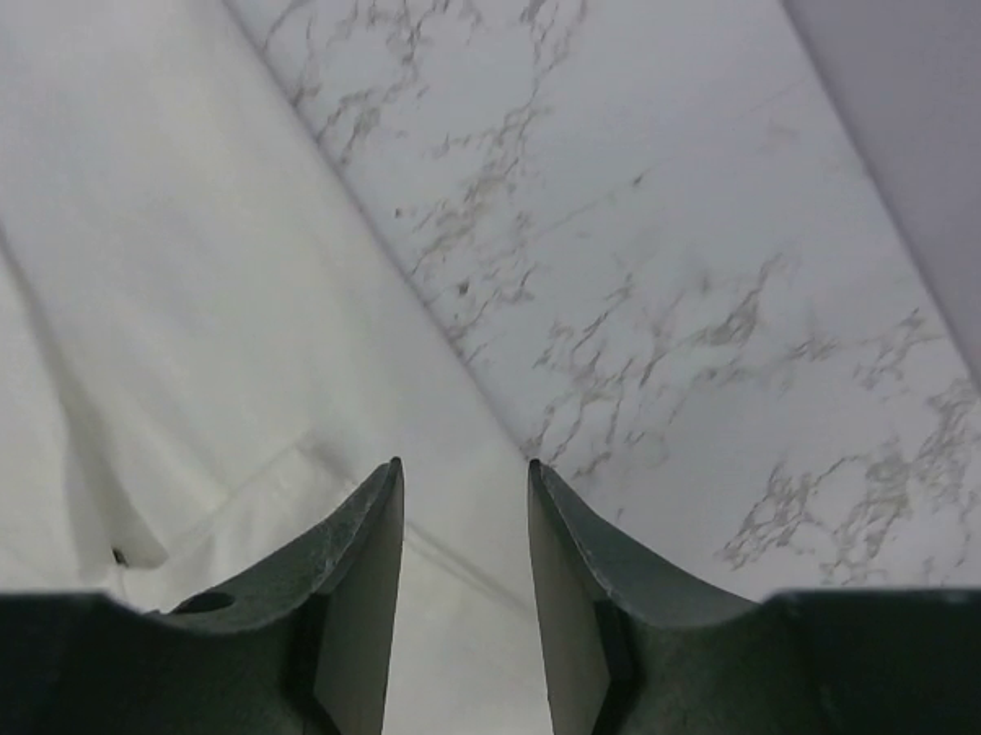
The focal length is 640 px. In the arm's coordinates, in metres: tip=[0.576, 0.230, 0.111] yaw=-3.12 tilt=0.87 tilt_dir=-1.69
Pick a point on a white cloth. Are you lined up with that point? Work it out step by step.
White cloth: pixel (194, 351)
Going straight down, the gripper lands at: (426, 446)
Offset right in the image ~ -0.083 m
Offset up in the image ~ 0.037 m
Image right, in the arm's axes = (cos(yaw), sin(yaw)) = (cos(-3.12), sin(-3.12)) = (-1.000, -0.022)
Image up, in the arm's axes = (-sin(yaw), cos(yaw)) = (0.022, -1.000)
Move = offset right * image right + offset up * image up = -0.083 * (-1.000, -0.022) + 0.037 * (0.022, -1.000) = (0.084, -0.035) m
Goal = tip + move = (0.576, 0.230) + (0.084, -0.035) = (0.660, 0.195) m
Length of the move = sqrt(0.084**2 + (-0.035)**2) = 0.091 m
Lined up (within 0.02 m)? 0.091 >= 0.02, so no
